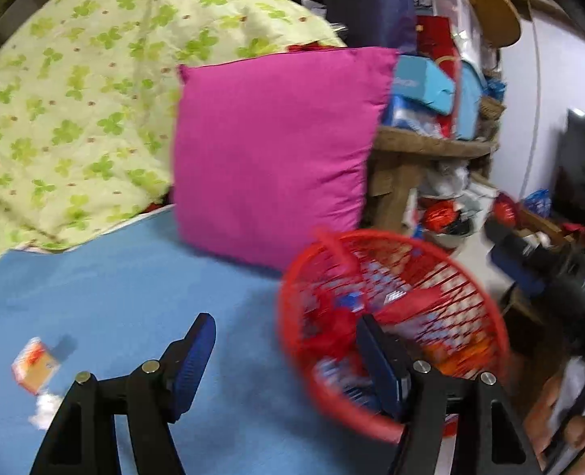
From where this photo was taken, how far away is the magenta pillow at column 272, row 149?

The depth is 0.309 metres.

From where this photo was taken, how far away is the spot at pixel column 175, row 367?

The depth is 0.070 metres.

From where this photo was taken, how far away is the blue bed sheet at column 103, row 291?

The depth is 0.363 metres.

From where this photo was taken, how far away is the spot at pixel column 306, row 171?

The depth is 0.303 metres.

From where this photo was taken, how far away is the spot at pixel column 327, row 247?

The depth is 0.264 metres.

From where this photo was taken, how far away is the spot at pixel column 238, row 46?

The depth is 0.470 metres.

